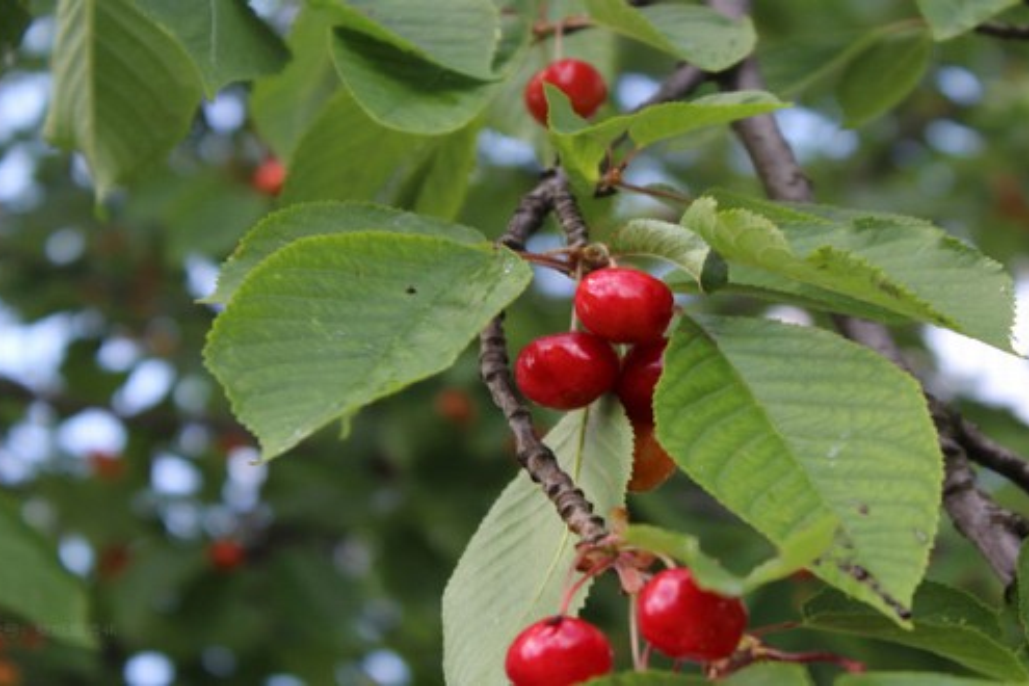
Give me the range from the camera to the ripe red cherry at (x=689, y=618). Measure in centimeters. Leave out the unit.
38.7
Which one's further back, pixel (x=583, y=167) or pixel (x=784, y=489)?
pixel (x=583, y=167)
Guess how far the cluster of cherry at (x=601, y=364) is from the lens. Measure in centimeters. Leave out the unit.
46.5
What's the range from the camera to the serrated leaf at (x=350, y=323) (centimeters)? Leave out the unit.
43.3
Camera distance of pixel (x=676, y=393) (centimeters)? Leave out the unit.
43.5
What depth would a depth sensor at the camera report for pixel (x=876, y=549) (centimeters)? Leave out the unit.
40.2
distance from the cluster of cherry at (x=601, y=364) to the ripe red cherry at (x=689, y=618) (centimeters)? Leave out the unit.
9.1
